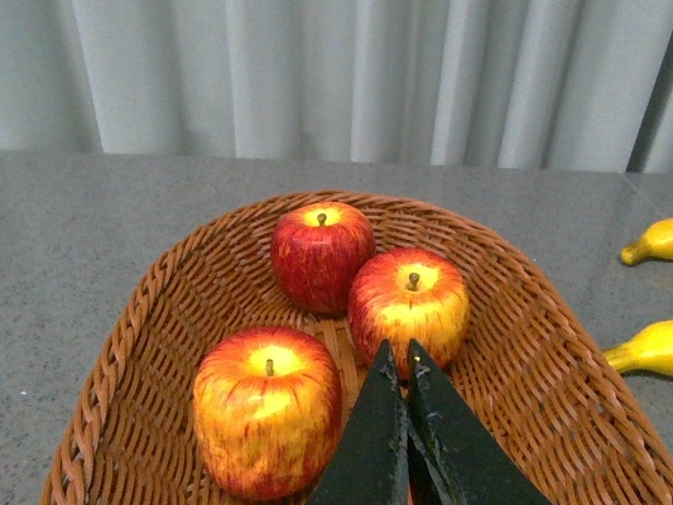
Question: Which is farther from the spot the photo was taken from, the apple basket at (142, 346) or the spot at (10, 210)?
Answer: The spot at (10, 210) lies farther out.

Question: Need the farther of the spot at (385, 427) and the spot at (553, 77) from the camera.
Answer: Farther: the spot at (553, 77)

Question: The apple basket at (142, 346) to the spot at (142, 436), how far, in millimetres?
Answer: Close to 46 millimeters.

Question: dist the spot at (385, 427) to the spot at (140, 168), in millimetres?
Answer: Around 580 millimeters, point to point.

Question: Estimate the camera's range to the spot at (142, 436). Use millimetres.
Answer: Its depth is about 235 millimeters.

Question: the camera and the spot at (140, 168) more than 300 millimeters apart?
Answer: Yes.

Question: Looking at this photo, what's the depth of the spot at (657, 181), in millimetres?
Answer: 591 millimeters.

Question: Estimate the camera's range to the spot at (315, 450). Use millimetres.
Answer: Its depth is about 216 millimeters.

